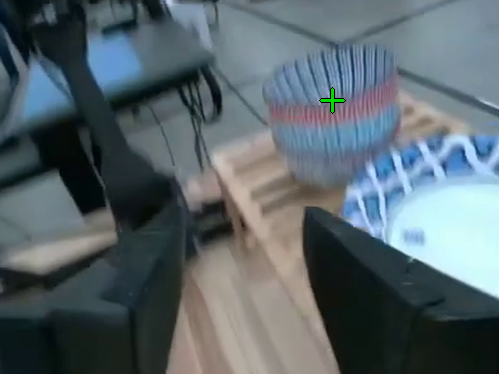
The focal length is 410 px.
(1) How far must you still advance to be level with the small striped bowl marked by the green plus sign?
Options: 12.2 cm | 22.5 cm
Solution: 22.5 cm
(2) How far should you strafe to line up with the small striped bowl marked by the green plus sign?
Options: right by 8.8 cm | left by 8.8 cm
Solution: right by 8.8 cm
